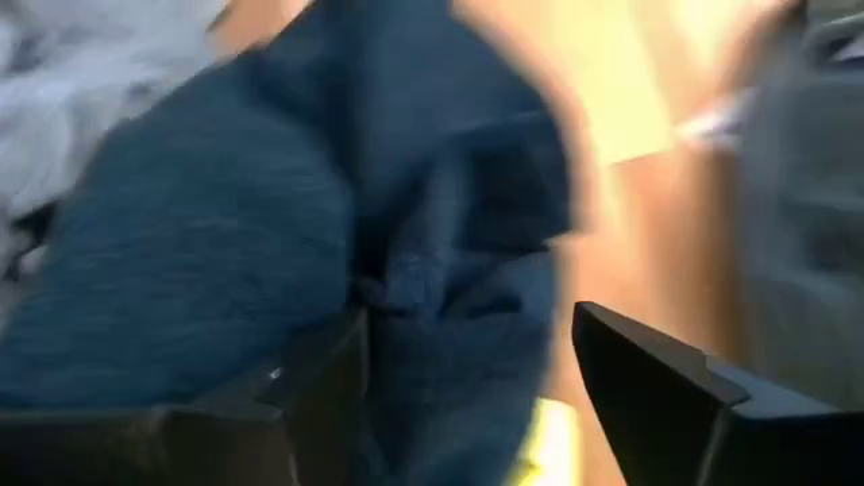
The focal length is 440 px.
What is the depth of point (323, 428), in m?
0.072
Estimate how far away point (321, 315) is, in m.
0.092
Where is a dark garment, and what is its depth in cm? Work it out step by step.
Location: (348, 161)
Edge pixels: (88, 173), (552, 274)
Apparent size = sqrt((552 - 88)^2 + (274 - 173)^2) = 475 px
Physical size: about 9.9 cm
Depth = focal length * physical size / apparent size = 440 * 9.9 / 475 = 9.2 cm
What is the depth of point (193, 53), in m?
0.193
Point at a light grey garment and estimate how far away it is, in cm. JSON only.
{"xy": [97, 54], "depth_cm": 18.5}
